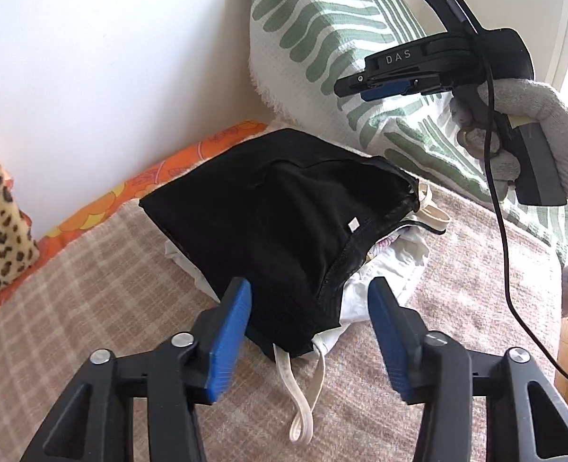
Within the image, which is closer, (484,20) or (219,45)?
(219,45)

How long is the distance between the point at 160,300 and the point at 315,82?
19.10 inches

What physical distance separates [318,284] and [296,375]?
8.2 centimetres

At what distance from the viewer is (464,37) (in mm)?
134

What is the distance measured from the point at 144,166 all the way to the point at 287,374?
1.603 ft

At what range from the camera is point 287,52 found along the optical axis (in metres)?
0.504

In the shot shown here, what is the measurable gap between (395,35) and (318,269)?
0.713m

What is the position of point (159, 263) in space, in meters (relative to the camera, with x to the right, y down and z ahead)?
(-0.143, 0.039, 0.311)

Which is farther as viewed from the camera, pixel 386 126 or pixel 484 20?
pixel 484 20

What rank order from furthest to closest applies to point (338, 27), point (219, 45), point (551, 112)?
point (219, 45)
point (338, 27)
point (551, 112)

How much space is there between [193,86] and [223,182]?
354 millimetres

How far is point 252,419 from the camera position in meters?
0.202

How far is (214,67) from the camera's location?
0.531m

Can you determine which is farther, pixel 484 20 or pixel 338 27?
pixel 484 20

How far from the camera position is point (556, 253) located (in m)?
0.324

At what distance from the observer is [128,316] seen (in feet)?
0.863

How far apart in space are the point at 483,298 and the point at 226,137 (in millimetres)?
509

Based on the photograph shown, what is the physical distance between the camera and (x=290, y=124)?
562 millimetres

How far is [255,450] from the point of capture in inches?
7.21

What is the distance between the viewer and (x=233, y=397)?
21.6cm

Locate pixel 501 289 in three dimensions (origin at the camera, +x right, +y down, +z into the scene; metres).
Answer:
(0.263, 0.079, 0.280)

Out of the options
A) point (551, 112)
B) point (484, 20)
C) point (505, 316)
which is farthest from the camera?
point (484, 20)

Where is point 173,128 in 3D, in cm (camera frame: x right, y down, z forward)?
(-22.8, -20.2, 53.9)
